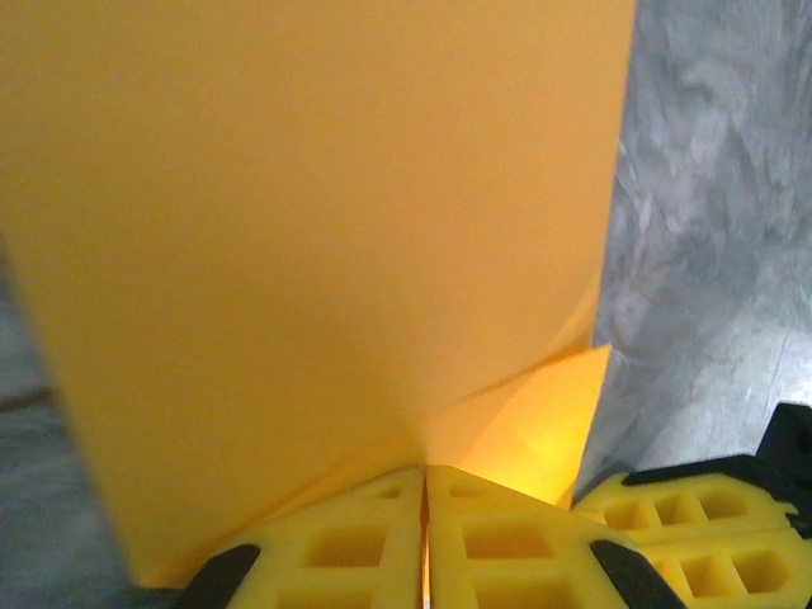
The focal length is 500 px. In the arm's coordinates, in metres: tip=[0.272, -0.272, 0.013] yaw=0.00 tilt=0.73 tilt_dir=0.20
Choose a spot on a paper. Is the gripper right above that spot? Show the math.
Paper: at (317, 254)
Spot straight below the gripper: (417, 491)
Error right in the image ≈ -0.019 m
Error up in the image ≈ 0.048 m
Image right, in the arm's axes = (cos(yaw), sin(yaw)) = (cos(0.00), sin(0.00)) = (1.000, 0.000)
Image up, in the arm's axes = (-sin(yaw), cos(yaw)) = (0.000, 1.000)
Move = error right · image right + error up · image up = -0.019 · (1.000, 0.000) + 0.048 · (0.000, 1.000) = (-0.019, 0.048) m
New position = tip + move = (0.272, -0.272) + (-0.019, 0.048) = (0.253, -0.224) m
Length of the move = √((-0.019)² + 0.048²) = 0.052 m
Lined up (within 0.02 m)? 0.052 ≥ 0.02, so no
